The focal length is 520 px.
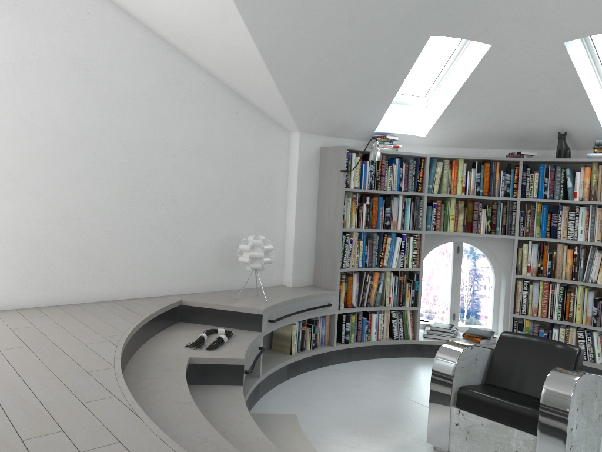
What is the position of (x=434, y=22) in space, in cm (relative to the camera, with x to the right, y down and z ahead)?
(105, -148, 410)

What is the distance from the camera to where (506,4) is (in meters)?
4.04

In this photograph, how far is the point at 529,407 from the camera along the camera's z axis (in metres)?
2.94

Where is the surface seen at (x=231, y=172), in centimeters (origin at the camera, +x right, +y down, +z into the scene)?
(-61, -34, 461)

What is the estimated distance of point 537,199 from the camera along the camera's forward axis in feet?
16.6

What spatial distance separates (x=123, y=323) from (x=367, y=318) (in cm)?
261

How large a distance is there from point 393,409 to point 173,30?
331 centimetres

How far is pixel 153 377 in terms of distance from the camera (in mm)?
2884

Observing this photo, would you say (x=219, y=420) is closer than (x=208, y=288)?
Yes

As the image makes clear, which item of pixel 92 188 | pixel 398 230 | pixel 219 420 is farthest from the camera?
pixel 398 230

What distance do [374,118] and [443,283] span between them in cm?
1793

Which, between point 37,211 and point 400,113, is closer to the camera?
point 37,211

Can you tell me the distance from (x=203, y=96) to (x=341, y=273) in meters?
2.08

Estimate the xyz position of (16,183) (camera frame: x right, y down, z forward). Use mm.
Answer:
(-1920, -182, 3513)

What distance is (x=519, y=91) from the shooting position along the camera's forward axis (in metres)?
4.78

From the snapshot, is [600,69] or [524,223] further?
[524,223]

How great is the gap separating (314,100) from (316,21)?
3.09 feet

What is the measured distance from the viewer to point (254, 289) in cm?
476

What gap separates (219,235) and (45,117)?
167 cm

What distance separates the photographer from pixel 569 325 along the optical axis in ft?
16.1

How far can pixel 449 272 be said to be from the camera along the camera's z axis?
21813 mm

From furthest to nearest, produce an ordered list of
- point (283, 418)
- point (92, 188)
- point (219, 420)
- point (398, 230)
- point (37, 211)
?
1. point (398, 230)
2. point (92, 188)
3. point (37, 211)
4. point (283, 418)
5. point (219, 420)

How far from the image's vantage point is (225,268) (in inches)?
182
